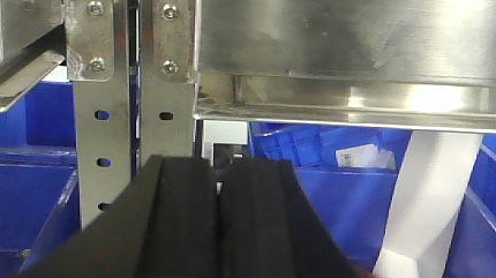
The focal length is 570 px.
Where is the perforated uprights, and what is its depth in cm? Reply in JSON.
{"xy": [91, 135], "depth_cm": 50.9}
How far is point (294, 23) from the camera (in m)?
0.32
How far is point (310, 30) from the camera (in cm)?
31.6
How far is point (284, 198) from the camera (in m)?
0.10
